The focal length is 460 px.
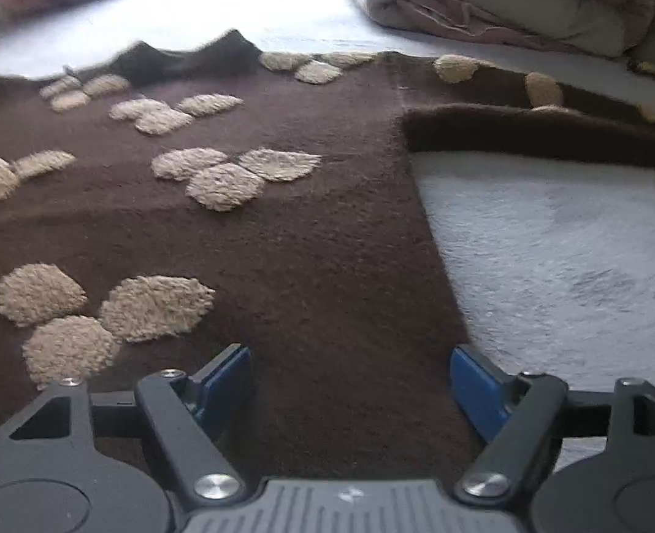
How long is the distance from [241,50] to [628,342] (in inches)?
15.56

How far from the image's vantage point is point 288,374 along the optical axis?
15.5 cm

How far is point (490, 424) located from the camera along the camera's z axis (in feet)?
0.336

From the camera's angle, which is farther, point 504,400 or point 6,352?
point 6,352

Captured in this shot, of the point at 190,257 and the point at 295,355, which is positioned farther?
the point at 190,257

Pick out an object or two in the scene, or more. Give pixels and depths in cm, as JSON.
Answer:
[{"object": "bed", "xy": [634, 256], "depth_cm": 21.5}]

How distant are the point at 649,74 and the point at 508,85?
40.8cm

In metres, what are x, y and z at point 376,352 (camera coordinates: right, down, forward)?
(0.018, 0.031, 0.162)

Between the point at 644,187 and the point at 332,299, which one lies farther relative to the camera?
the point at 644,187

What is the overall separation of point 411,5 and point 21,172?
568 millimetres

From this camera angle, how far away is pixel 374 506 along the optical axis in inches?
2.13

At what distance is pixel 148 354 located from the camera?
6.22 inches

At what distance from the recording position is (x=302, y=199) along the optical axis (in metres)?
0.231

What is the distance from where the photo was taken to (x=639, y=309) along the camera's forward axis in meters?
0.184

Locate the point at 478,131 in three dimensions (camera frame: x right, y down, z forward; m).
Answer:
(0.105, -0.094, 0.295)

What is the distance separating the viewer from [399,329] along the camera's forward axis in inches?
6.65

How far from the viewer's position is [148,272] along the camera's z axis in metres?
0.191

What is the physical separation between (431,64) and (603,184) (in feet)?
0.608
